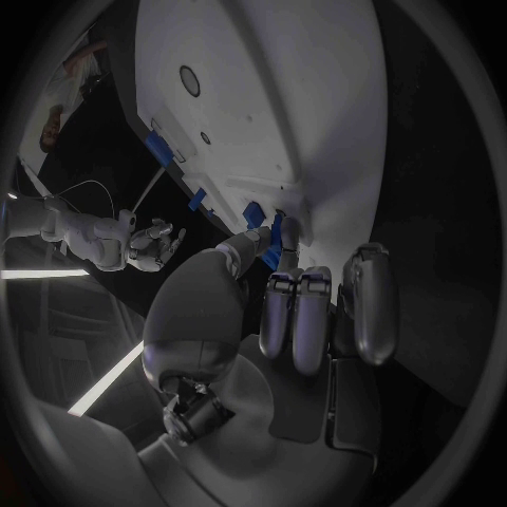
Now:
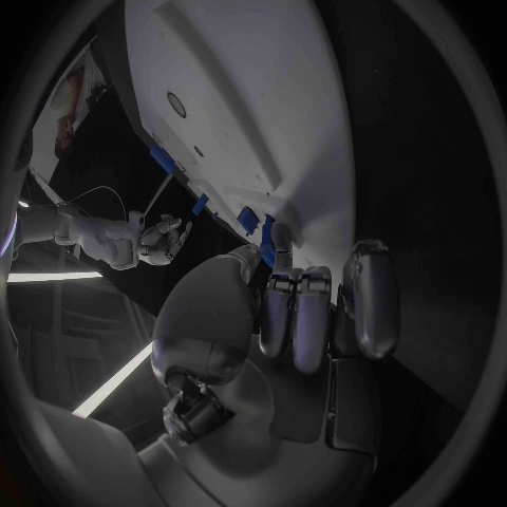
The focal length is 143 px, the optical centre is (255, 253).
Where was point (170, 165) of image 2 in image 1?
[166, 155]
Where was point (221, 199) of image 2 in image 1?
[220, 194]
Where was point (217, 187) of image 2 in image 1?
[217, 181]
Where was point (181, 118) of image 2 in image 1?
[191, 98]
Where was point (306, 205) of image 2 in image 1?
[325, 201]
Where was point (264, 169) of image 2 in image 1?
[289, 159]
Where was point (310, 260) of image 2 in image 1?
[315, 259]
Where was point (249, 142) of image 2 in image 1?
[278, 126]
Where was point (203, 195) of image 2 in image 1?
[200, 190]
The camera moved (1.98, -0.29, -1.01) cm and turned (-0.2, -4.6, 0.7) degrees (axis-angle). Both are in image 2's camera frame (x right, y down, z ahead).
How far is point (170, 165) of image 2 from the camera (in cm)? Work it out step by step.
In image 1: (166, 155)
Lens distortion: too large to triangulate
Depth by eye ~ 23.9 cm
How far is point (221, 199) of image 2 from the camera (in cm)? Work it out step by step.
In image 1: (220, 194)
Lens distortion: too large to triangulate
Depth by eye ~ 26.4 cm
